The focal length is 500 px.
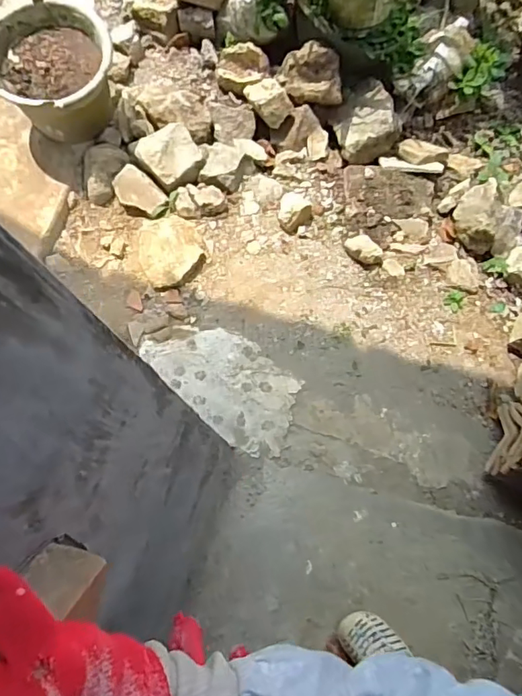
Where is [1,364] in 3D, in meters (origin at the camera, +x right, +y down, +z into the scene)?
(-0.110, 0.007, 0.213)

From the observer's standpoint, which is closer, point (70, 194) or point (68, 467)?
point (68, 467)

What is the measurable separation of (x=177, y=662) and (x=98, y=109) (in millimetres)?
1321

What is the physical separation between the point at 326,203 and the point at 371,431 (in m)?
0.638

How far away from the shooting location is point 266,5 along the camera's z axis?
135.1cm

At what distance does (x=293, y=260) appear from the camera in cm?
131.4

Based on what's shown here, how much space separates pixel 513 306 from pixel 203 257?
806mm

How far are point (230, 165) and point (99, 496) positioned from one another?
1.130 metres

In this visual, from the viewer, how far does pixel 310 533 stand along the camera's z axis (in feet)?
3.545

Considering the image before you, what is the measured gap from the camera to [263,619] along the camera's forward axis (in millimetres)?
1011

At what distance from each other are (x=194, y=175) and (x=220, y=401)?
608 mm

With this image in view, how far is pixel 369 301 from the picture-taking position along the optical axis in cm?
126.9

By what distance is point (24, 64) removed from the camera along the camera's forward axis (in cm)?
125.4

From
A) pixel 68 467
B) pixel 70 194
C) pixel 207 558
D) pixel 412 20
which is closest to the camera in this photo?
pixel 68 467

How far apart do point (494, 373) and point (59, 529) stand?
1.118 metres

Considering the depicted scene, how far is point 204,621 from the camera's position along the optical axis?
3.336 feet

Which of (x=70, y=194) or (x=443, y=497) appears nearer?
(x=443, y=497)

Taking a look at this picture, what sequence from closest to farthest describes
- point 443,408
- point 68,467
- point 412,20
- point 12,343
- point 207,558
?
point 12,343
point 68,467
point 207,558
point 443,408
point 412,20

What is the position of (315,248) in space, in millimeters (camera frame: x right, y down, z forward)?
(144, -263, 1333)

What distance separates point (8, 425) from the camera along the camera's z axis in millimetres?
232

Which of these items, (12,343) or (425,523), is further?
(425,523)

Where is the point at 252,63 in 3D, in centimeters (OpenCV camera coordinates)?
(-2.4, -84.5, 151.1)

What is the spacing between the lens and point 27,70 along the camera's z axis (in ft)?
4.118
